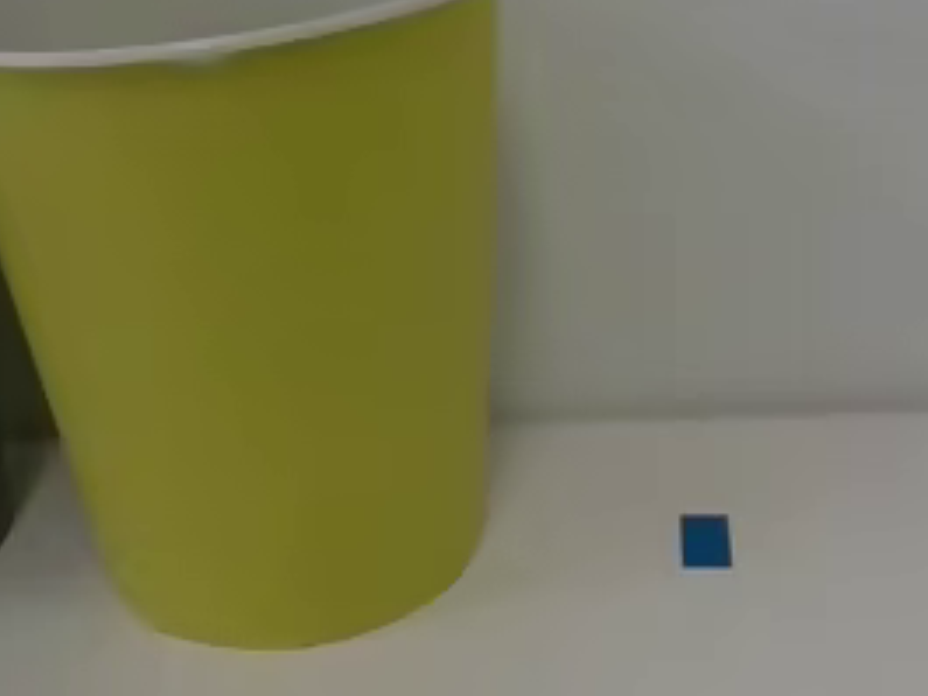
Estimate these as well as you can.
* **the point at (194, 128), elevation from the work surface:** 203mm.
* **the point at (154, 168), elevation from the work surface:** 192mm.
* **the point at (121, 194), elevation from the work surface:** 184mm.
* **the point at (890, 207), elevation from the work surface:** 95mm.
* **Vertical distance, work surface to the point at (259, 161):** 190mm.
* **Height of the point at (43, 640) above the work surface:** 0mm.
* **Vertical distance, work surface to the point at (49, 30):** 207mm.
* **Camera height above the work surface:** 308mm.
